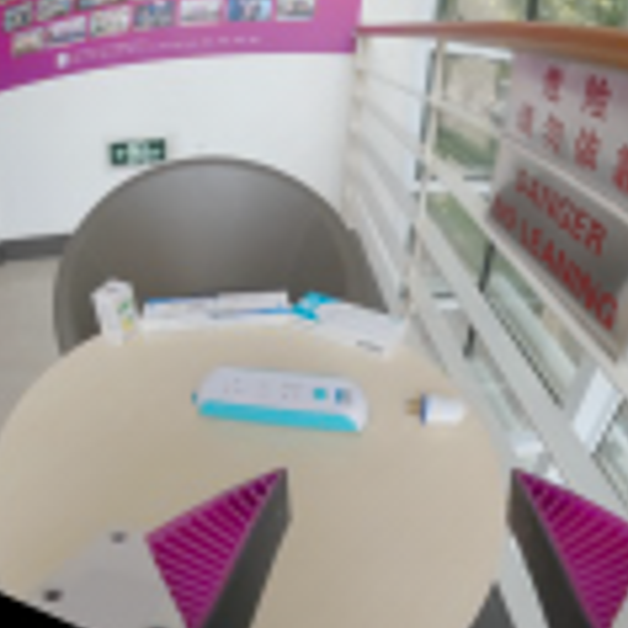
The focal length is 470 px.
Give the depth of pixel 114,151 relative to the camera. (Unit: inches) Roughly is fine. About 88 in.
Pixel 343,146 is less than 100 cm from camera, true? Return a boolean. False
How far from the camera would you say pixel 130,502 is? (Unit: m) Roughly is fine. The camera is 0.42 m from pixel 130,502.
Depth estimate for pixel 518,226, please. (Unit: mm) 652 mm.
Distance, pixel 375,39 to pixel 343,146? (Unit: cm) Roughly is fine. That's roughly 59 cm.
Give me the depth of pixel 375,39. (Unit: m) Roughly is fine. 2.03 m or so.
